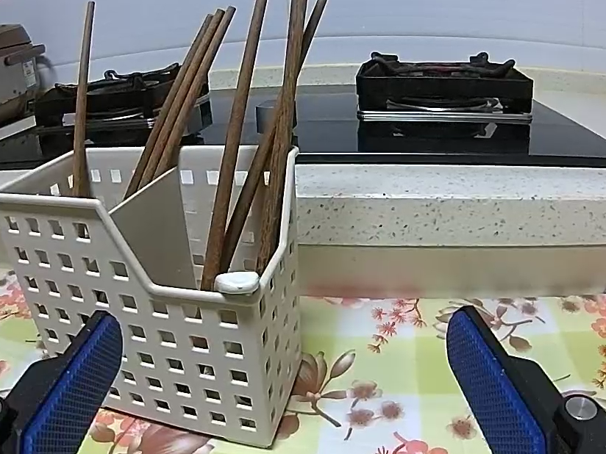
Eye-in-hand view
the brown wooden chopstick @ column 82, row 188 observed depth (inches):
10.5
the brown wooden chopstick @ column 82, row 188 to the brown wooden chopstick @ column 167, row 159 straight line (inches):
2.7
